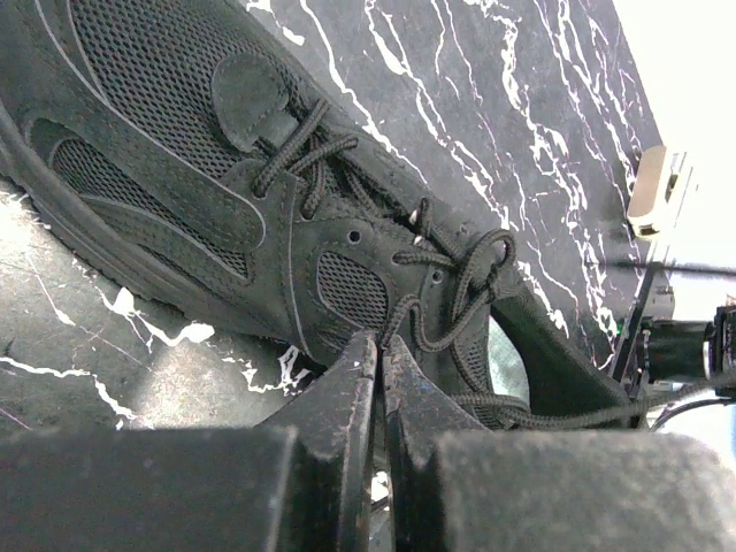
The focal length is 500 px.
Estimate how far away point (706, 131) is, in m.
0.60
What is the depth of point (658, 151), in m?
0.53
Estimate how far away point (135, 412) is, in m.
0.18
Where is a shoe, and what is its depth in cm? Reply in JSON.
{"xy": [209, 183], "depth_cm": 14.0}
